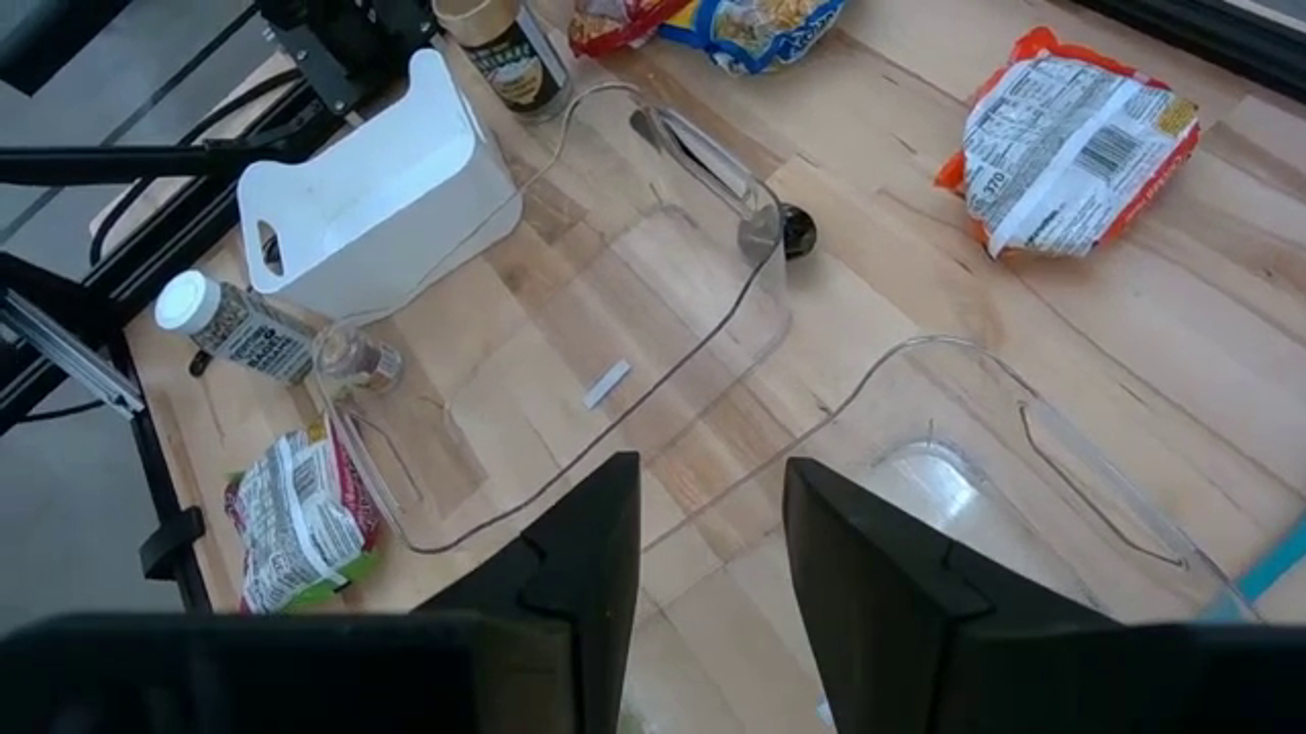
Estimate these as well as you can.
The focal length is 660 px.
Prompt: How wide does the small food packet near column 1082, row 131 measure, in centimetres? Roughly is fine.
Response: 11 centimeters.

Prompt: I want to know how far the small food packet near column 1082, row 131 is from the camera. (in centimetres) Roughly is fine.
Response: 35 centimeters.

